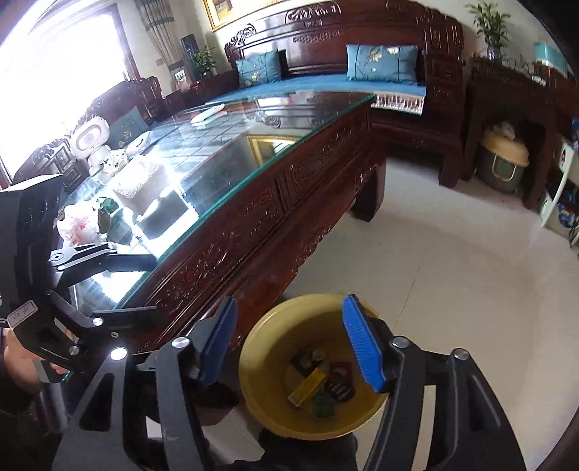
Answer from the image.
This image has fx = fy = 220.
Query: How far from the camera would you say pixel (233,139) is?
Result: ~0.44m.
Query: Looking at this photo, what's the depth of pixel (428,372)?
Result: ~0.06m.
Query: How much distance lies between pixel (428,372) and pixel (225,411), point to point?
Result: ~0.65m.
Query: Could you estimate how far pixel (138,95) is from the camera?
Result: ~1.57m.
Query: Which lies at a shorter distance from the camera: pixel (225,411) or pixel (225,91)?
Result: Pixel (225,411).
Query: At what distance from the camera does pixel (179,87) appear?
Result: ~1.76m.
